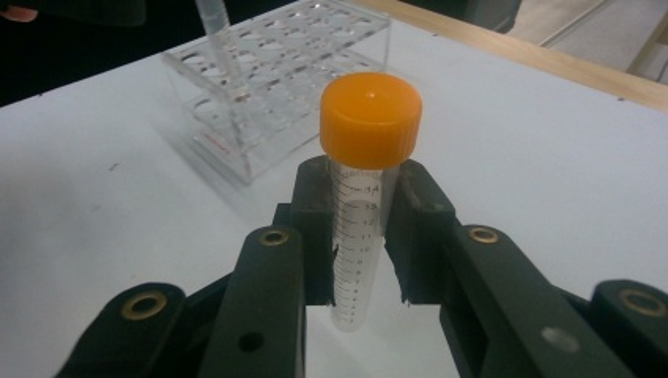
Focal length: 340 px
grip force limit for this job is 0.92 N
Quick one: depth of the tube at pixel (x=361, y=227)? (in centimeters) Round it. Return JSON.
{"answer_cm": 9}
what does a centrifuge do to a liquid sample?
it spins the sample fast so the denser parts separate from the lighter ones.
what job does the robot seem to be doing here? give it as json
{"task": "handling a capped lab tube, possibly moving it to or from a clear rack"}
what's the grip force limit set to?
0.92 N
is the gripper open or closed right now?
closed around something
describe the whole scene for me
a dark two-jaw gripper is holding a clear graduated tube with an orange screw cap over a white tabletop. behind it is a clear plastic rack with round holes, and another dark gripper-like shape with a clear tube is at the upper left. the table has a wooden edge along the far side.
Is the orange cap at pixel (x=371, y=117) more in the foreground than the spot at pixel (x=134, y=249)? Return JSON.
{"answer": true}
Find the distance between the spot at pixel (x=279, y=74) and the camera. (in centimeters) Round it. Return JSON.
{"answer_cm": 22}
